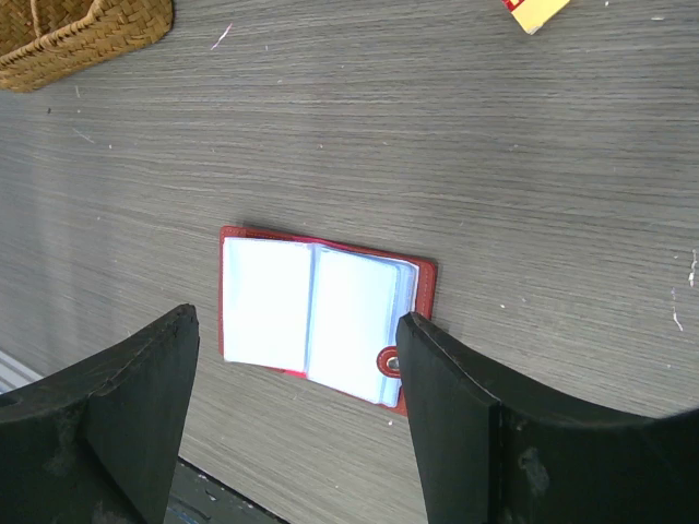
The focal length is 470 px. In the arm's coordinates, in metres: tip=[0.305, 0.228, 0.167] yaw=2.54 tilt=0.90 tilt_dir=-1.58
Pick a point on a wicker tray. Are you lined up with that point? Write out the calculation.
Wicker tray: pixel (73, 26)
Spot straight below the gripper: (453, 256)
Offset right in the image ≈ -0.252 m
Offset up in the image ≈ 0.147 m
Image right, in the arm's axes = (cos(yaw), sin(yaw)) = (cos(2.54), sin(2.54)) = (-0.824, 0.566)
Image up, in the arm's axes = (-sin(yaw), cos(yaw)) = (-0.566, -0.824)
Move = offset right · image right + offset up · image up = -0.252 · (-0.824, 0.566) + 0.147 · (-0.566, -0.824) = (0.124, -0.264) m
New position = tip + move = (0.305, 0.228) + (0.124, -0.264) = (0.429, -0.036) m
Length of the move = √(0.124² + (-0.264)²) = 0.292 m
Lined up (within 0.02 m)? 0.292 ≥ 0.02, so no
